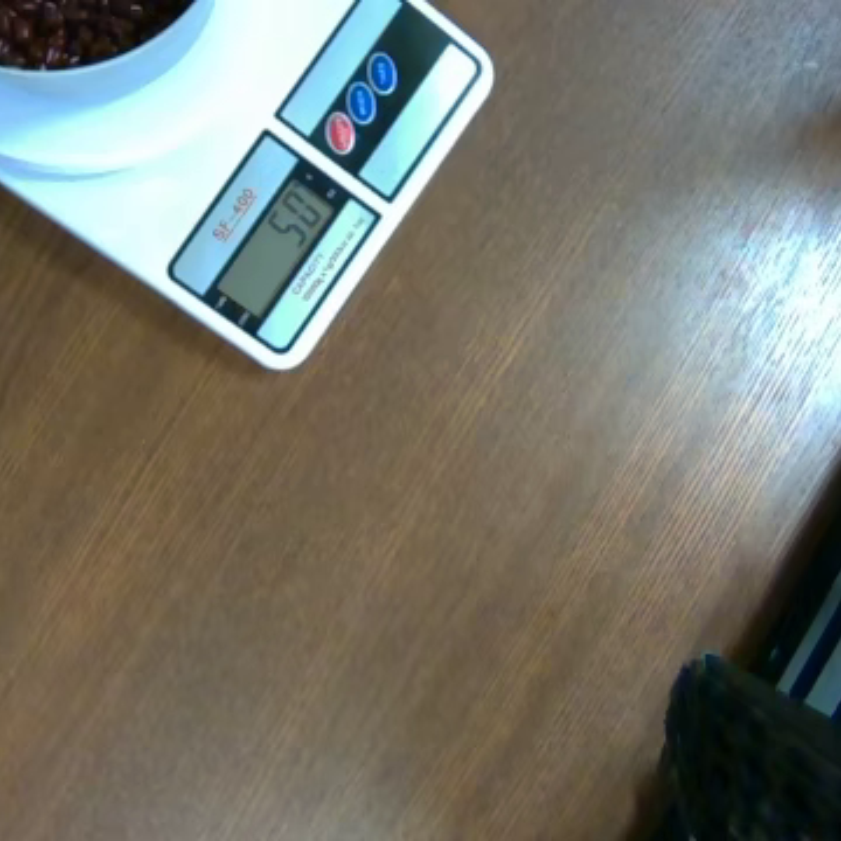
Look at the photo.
[request] Before grasping the scale @ (237,178), should you move the gripper right? Return a boolean.
[reply] False
[request] How far forward is the scale @ (237,178), measured from the fingertips along where the gripper points, in metres? Tell me briefly.
[reply] Roughly 0.229 m.
[request] From the tips of the fingers, how far is it to the white bowl @ (96,82), in metres? Tell me briefly.
[reply] Around 0.209 m, I'd say.
[request] To aim the TCP right at the scale @ (237,178), is that up or down in the image? Answer in a sentence.
[reply] I'd say up.
